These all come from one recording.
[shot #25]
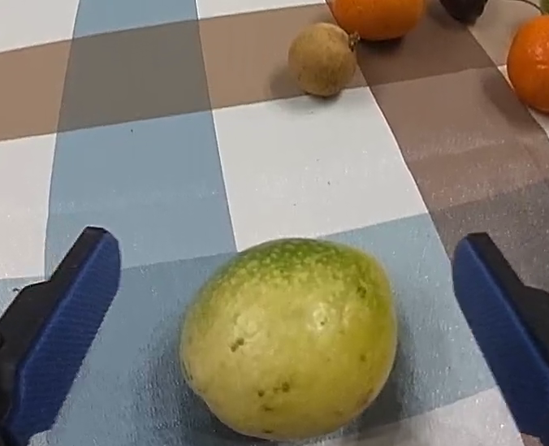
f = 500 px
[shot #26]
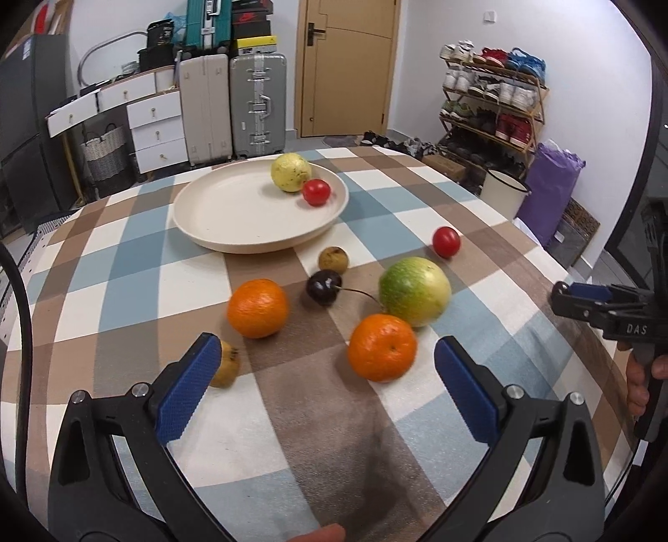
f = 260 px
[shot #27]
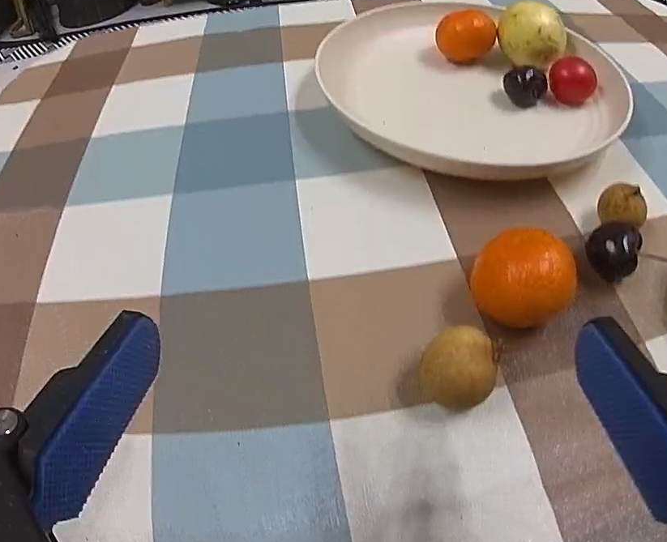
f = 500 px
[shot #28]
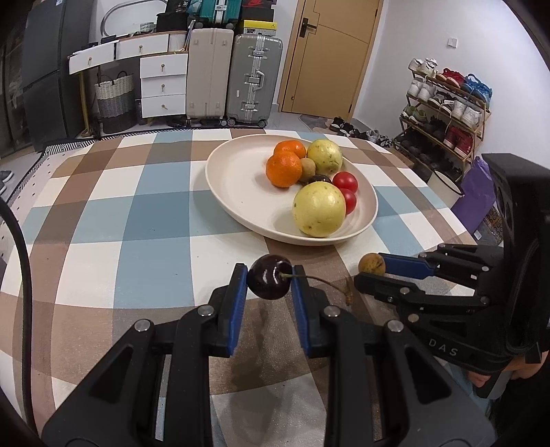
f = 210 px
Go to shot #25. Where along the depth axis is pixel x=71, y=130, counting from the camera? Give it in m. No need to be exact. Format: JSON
{"result_m": 0.23}
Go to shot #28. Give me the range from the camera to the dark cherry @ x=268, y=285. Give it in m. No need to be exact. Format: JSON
{"result_m": 0.12}
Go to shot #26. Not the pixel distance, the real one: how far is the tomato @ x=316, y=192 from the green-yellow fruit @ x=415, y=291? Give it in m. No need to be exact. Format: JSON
{"result_m": 0.20}
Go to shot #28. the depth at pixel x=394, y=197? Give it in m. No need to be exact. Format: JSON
{"result_m": 0.35}
